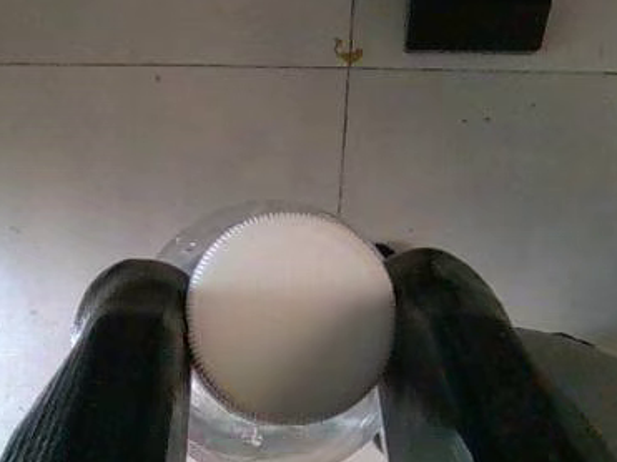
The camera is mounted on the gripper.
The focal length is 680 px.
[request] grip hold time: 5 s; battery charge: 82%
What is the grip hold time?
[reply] The grip hold time is 5 s.
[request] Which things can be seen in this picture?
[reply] There is a clear container with a ridged lid, two dark gripper fingers, a floor with dark seams and a black object near the top edge.
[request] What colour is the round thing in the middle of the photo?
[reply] It is white.
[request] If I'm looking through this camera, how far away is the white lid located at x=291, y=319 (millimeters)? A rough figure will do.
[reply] 87 mm
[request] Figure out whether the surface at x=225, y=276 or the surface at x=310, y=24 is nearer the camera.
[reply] the surface at x=225, y=276
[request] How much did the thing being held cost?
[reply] Can't tell from the photo.
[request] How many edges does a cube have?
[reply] A cube has twelve edges.
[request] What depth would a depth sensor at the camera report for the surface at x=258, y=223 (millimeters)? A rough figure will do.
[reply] 90 mm
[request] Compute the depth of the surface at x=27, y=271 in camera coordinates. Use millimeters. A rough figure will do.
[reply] 668 mm
